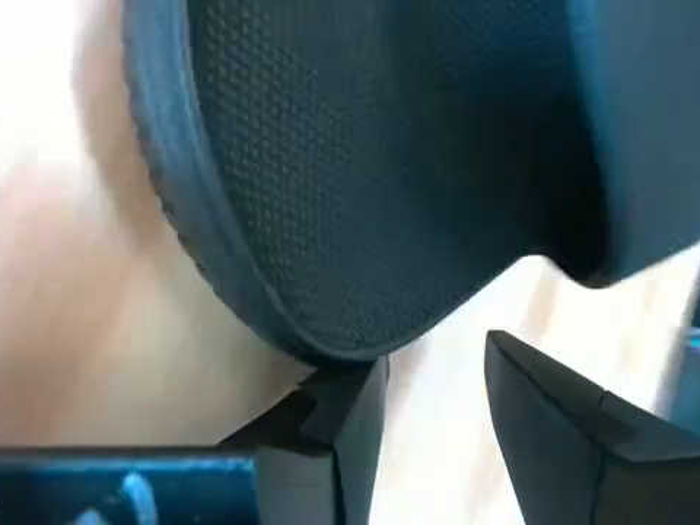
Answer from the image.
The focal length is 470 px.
Input: Tell me which of the point at (x=70, y=433) and the point at (x=565, y=337) is more distant from the lens. Reply in plain English.
Output: As for the point at (x=70, y=433) and the point at (x=565, y=337), the farther away is the point at (x=565, y=337).
Input: What's the distance from my viewpoint to the point at (x=436, y=213)? Measure in inches. Reply in plain English.
Output: The depth of the point at (x=436, y=213) is 4.0 in.
Input: Along the viewing direction, how far away is the point at (x=533, y=484)? Measure in inches. Reply in plain English.
Output: The point at (x=533, y=484) has a depth from the camera of 3.0 in.
Input: Guess how far the point at (x=508, y=344) is from the lens. Measure in inches. Reply in plain English.
Output: The point at (x=508, y=344) sits 3.7 in from the camera.
Input: So how far away from us is the point at (x=649, y=142) in this picture? Measure in inches. Reply in plain English.
Output: By my estimate, the point at (x=649, y=142) is 3.0 in from the camera.
Input: What's the distance to the point at (x=121, y=191) from the camera position? Measure in inches. Reply in plain English.
Output: The estimated depth of the point at (x=121, y=191) from the camera is 3.1 in.
